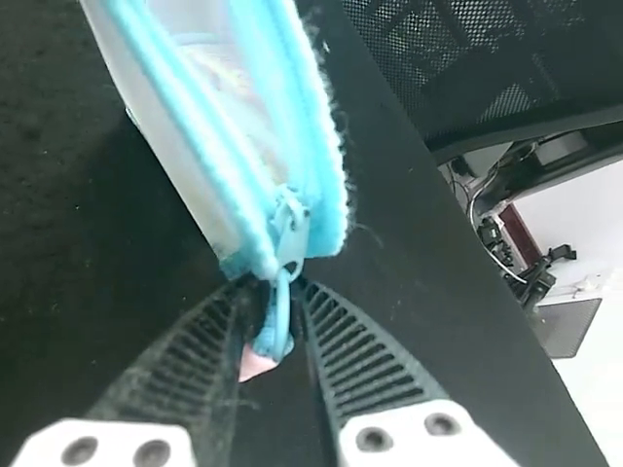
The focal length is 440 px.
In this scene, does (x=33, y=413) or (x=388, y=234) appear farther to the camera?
(x=388, y=234)

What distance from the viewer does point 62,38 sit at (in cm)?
25.8

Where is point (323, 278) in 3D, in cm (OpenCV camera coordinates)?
(0.2, 3.1, 30.3)

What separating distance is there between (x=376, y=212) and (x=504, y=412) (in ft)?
0.626

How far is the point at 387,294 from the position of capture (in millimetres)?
328

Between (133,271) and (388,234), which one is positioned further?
(388,234)

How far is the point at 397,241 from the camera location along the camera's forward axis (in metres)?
0.348

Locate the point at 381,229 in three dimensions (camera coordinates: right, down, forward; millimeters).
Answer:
(48, -4, 343)

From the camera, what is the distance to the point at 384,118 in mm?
382

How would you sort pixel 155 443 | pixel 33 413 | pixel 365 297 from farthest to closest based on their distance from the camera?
pixel 365 297
pixel 33 413
pixel 155 443

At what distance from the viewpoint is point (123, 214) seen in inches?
9.75

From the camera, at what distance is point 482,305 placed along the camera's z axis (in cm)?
37.7

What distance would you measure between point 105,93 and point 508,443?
1.244ft

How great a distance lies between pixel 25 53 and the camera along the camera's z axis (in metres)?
0.245

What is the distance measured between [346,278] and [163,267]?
12.5cm

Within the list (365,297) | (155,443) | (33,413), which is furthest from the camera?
(365,297)

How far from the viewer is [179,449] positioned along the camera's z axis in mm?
75

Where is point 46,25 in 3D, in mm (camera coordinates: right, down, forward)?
(-160, -122, 256)

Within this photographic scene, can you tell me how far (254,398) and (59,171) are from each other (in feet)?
0.542

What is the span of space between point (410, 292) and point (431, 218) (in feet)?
0.244

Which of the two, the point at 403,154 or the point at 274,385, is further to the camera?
the point at 403,154

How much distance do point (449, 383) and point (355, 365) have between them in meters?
0.263

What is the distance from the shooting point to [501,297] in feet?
1.288
